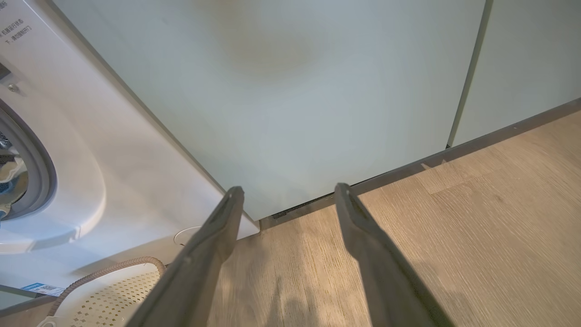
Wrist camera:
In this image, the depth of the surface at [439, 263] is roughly 39.6 centimetres.
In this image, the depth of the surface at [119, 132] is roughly 26.0 centimetres.
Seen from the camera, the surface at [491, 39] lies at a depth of 27.8 centimetres.
